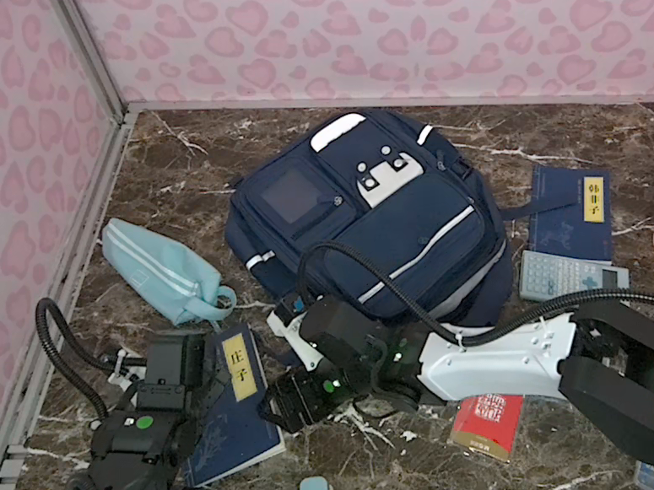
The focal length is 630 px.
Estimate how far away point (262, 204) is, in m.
1.012
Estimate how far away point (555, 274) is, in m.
0.974
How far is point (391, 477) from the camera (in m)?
0.809
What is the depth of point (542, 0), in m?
1.099
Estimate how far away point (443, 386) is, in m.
0.628
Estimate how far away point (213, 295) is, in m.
0.922
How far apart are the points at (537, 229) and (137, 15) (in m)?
0.783
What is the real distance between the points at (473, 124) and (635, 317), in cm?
69.8
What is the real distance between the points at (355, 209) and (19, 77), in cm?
56.1
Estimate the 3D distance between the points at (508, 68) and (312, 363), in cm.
69.2
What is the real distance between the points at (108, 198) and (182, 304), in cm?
30.8
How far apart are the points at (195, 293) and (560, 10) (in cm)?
77.4
